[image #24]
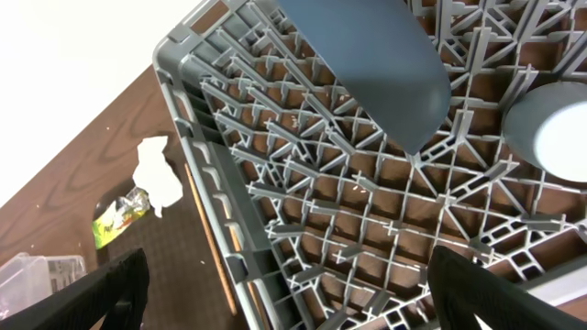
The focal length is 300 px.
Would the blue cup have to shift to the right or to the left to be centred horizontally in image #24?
left
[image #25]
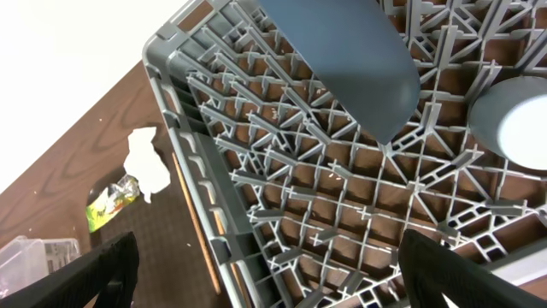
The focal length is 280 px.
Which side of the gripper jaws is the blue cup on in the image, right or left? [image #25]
right
